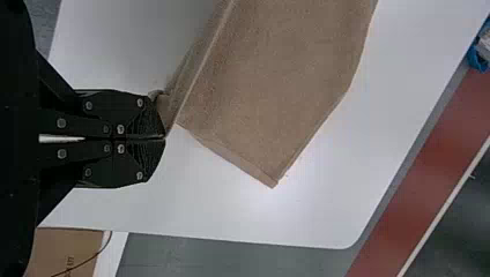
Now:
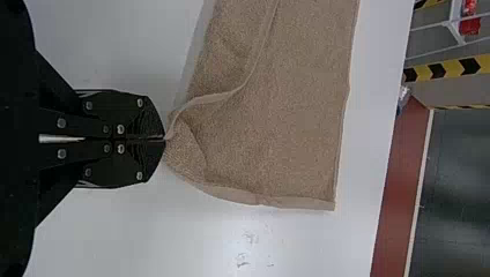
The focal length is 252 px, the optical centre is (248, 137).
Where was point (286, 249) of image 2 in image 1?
[301, 166]
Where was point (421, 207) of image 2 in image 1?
[471, 177]
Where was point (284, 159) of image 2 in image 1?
[317, 88]
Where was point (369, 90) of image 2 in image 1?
[432, 32]
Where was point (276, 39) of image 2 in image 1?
out of view
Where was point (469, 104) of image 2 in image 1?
out of view
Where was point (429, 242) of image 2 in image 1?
[465, 212]
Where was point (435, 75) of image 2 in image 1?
out of view
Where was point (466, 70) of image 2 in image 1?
out of view
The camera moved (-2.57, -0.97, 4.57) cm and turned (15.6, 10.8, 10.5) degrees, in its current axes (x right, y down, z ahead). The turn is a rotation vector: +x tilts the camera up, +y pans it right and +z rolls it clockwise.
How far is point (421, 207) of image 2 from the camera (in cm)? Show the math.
In image 1: (471, 177)
Lens distortion: small
Without the rotation = (471, 177) rotated by (-15.6, -10.8, -10.5) degrees = (416, 206)
Disparity in x = 416 - 421 = -5 px, too small to triangulate
Depth by eye: about 261.1 cm
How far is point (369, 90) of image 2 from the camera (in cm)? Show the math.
In image 1: (432, 32)
Lens distortion: small
Without the rotation = (432, 32) rotated by (-15.6, -10.8, -10.5) degrees = (345, 90)
Disparity in x = 345 - 369 = -24 px
Pixels from centre = 345 - 248 = 97 px
Depth = (focal length * move right - pixels from centre * move ahead) / disparity = (252 * (-2.57) - 97 * 4.57) / (-24) = (-647.64 - 443.29) / (-24) = -1090.93 / (-24) = 45.5 cm
